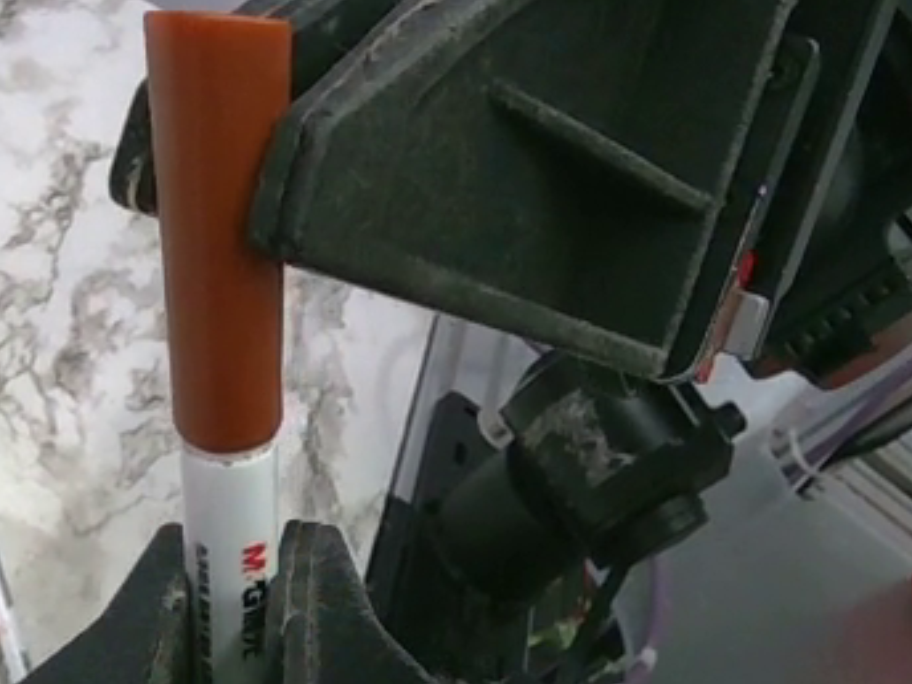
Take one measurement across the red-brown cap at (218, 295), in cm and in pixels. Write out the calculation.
Real size: about 4.0 cm
Edge pixels: (218, 14), (218, 452)
Size in pixels = 452 - 14 = 438 px
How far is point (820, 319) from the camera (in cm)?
27.8
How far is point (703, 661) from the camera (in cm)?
61.1
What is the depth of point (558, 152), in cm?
13.3
